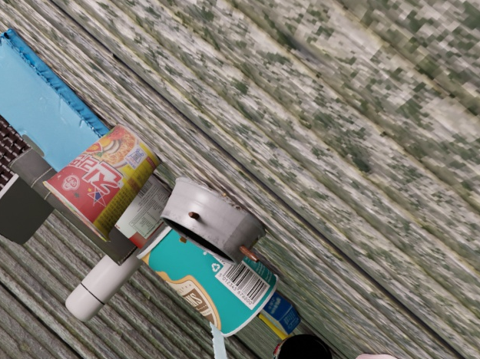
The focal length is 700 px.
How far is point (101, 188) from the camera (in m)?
0.766
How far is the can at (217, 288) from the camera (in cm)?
85.7
